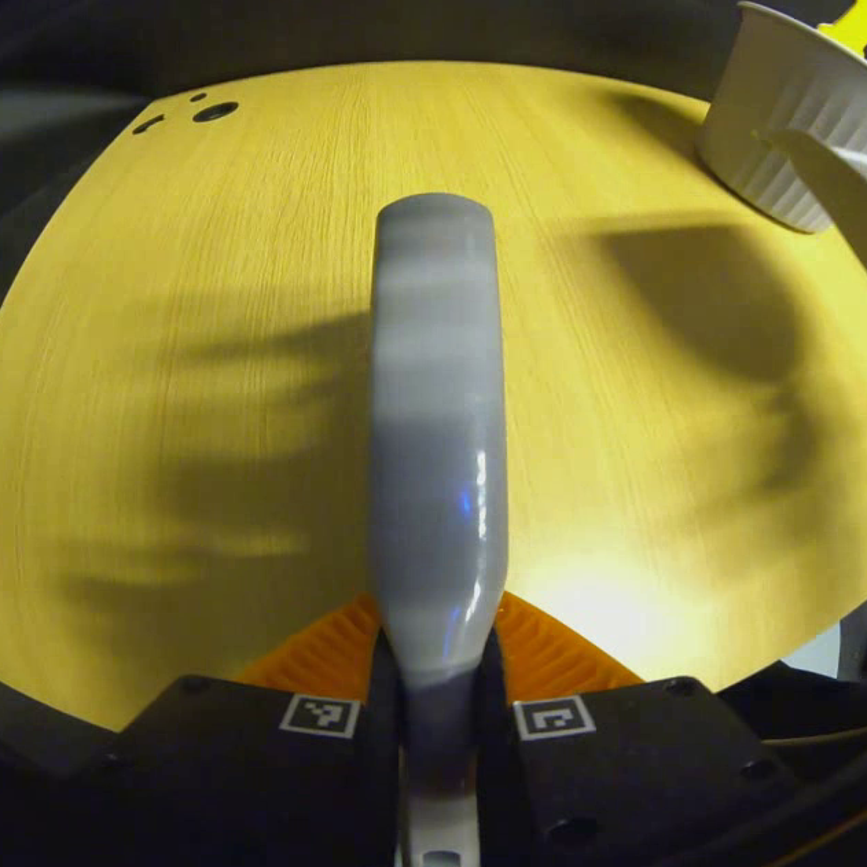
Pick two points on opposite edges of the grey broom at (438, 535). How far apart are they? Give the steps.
Actual size ~ 3.4 cm
Edge pixels: (368, 535), (507, 535)
Apparent size = 507 - 368 = 139 px
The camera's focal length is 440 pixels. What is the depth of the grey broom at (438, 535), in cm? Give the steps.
Depth = focal length * actual size / apparent size = 440 * 3.4 / 139 = 10.8 cm
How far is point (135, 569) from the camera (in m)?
0.162
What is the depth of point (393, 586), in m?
0.096
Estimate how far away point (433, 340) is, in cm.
11.1
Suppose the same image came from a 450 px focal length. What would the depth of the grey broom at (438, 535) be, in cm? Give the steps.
Depth = focal length * actual size / apparent size = 450 * 3.4 / 139 = 11.0 cm
